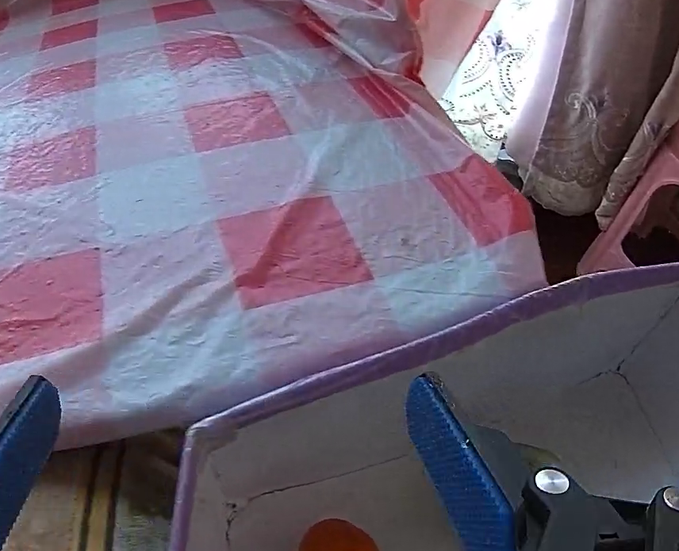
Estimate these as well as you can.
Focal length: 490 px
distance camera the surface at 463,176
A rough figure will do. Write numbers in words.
Ten inches.
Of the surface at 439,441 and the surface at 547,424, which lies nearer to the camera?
The surface at 439,441.
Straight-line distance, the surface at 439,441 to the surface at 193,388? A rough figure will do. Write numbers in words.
Four inches.
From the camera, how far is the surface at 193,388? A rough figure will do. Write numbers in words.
Seven inches.
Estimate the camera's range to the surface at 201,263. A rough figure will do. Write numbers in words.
Eight inches.
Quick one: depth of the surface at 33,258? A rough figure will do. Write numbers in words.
Eight inches.
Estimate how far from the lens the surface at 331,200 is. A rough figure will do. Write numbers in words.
Nine inches.
